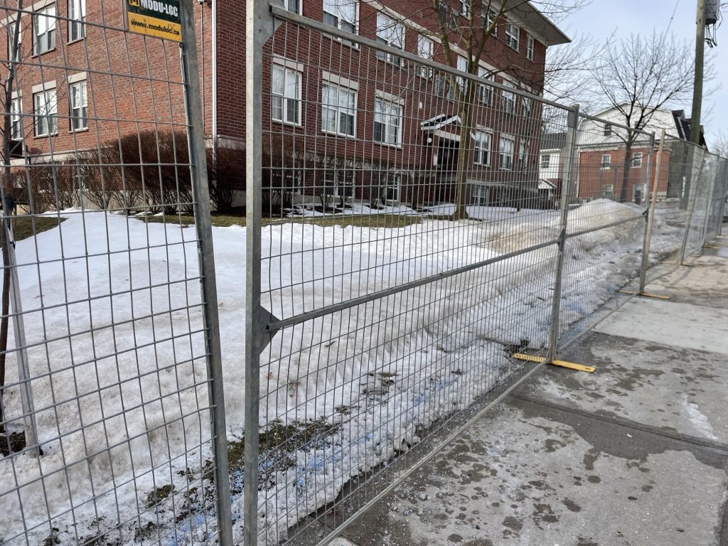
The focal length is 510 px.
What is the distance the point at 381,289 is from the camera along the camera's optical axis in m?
2.56

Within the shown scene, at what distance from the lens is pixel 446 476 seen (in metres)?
2.76

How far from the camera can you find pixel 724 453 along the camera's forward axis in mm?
3041

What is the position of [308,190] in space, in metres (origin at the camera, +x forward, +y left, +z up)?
(2.01, 0.22, 0.33)

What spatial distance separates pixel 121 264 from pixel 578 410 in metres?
4.93

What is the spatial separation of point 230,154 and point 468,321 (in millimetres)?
8922

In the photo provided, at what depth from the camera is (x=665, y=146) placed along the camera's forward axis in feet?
23.9

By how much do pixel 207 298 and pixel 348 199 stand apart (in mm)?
747

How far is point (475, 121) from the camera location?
3.12m

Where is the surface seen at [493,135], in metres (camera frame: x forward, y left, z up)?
(3.18, -0.81, 0.86)

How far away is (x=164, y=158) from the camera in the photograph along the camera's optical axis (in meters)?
9.34

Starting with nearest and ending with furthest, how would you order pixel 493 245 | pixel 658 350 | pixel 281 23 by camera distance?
pixel 281 23 → pixel 493 245 → pixel 658 350

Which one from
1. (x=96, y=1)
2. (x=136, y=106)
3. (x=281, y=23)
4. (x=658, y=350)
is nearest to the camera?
(x=136, y=106)

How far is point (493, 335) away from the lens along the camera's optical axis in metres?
4.01

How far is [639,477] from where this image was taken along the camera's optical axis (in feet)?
9.18

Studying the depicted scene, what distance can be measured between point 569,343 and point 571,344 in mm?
65

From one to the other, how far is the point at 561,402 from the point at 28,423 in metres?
3.34

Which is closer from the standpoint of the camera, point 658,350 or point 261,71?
point 261,71

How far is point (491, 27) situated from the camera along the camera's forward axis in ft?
40.0

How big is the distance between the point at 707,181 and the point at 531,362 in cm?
874

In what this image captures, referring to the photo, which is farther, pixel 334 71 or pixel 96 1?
pixel 96 1

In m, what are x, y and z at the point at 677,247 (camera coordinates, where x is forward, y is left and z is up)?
(10.03, -6.20, 0.50)

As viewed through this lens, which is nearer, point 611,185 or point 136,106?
point 136,106
